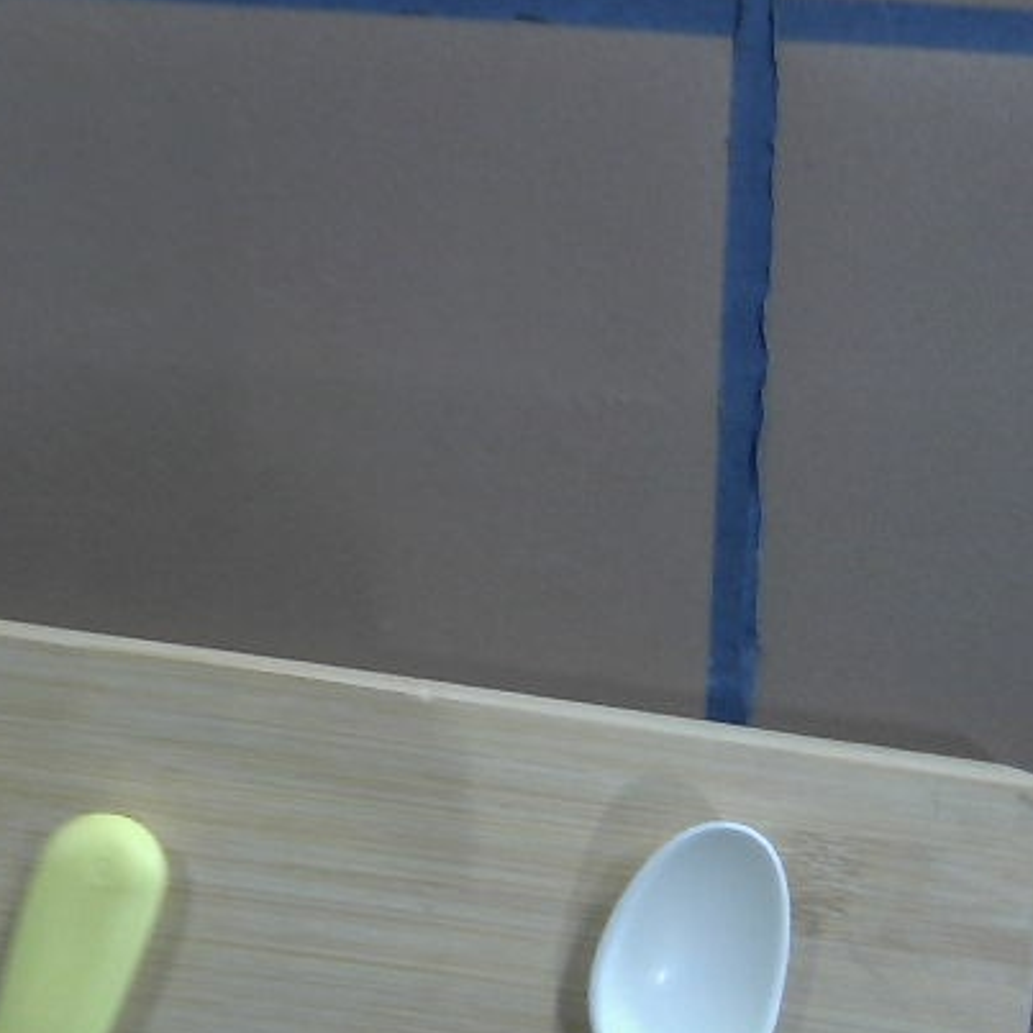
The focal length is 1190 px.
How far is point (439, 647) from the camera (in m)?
0.24
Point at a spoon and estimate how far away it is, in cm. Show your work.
Location: (688, 970)
Edges: (590, 985), (783, 985)
Apparent size = 783 - 590 = 193 px
True size ≈ 3.5 cm
Distance = focal length · true size / apparent size = 1190 · 3.5 / 193 = 21.6 cm
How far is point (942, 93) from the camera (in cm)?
24.5
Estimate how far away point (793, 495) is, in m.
0.24
